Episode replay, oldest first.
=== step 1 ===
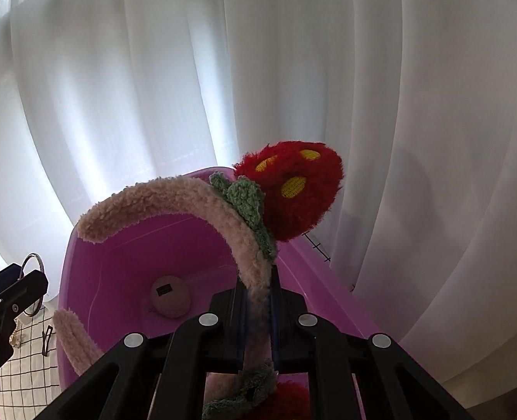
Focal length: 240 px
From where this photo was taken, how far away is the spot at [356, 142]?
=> 24.5 cm
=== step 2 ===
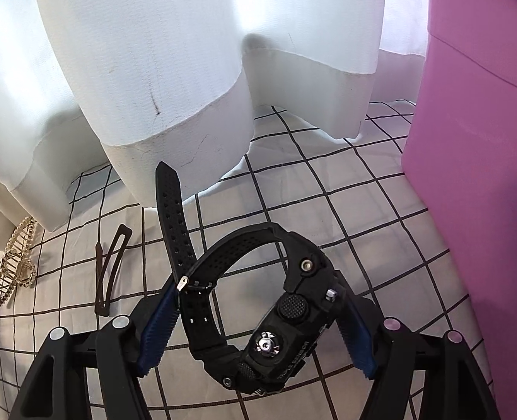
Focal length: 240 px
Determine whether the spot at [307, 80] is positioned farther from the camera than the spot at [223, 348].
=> yes
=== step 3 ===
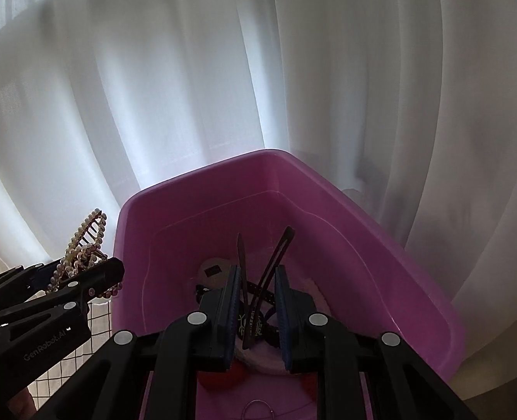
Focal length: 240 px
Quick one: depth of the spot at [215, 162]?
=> 34.7 cm
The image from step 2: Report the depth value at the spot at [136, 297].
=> 13.7 cm
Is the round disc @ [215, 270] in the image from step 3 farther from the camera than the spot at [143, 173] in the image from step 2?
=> yes
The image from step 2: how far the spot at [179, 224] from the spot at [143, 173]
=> 5.5 cm
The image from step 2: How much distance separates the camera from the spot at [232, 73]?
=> 13.6 cm
